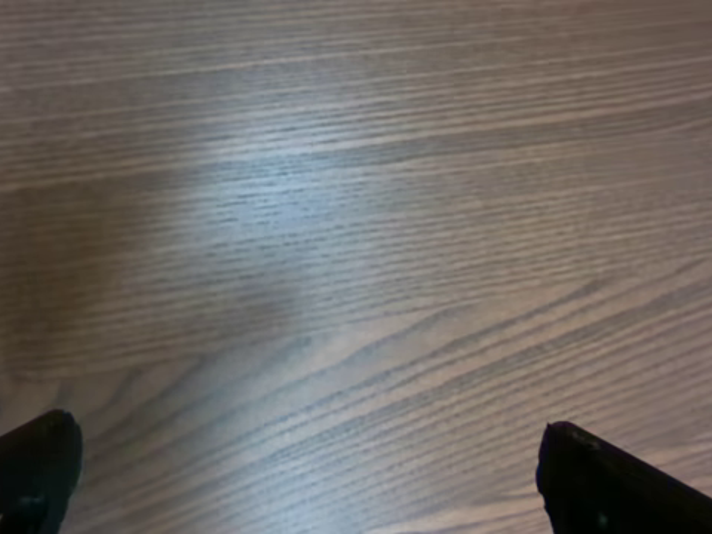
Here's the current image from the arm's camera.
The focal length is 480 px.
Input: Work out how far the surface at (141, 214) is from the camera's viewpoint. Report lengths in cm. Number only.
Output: 21.6
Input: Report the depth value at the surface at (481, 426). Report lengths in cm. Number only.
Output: 28.7
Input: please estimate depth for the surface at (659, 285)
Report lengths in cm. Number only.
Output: 31.6
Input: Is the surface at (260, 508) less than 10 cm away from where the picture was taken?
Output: No
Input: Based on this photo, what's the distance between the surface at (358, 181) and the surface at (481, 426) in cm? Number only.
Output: 15.9
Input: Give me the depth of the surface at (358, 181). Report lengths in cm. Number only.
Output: 24.7
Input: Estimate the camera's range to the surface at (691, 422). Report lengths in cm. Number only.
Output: 33.8
